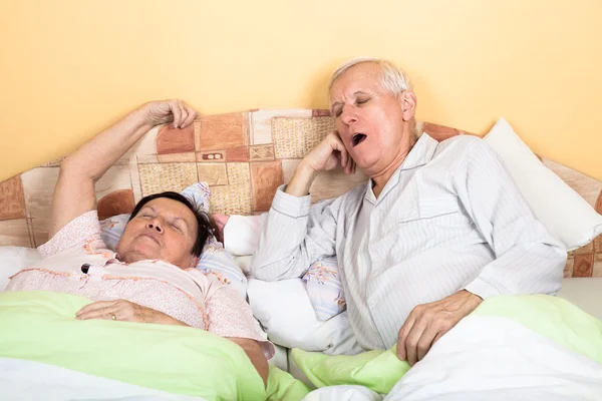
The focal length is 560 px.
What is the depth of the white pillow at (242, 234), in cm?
186.5
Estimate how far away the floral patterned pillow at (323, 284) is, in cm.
170.1
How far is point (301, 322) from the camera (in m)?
1.656
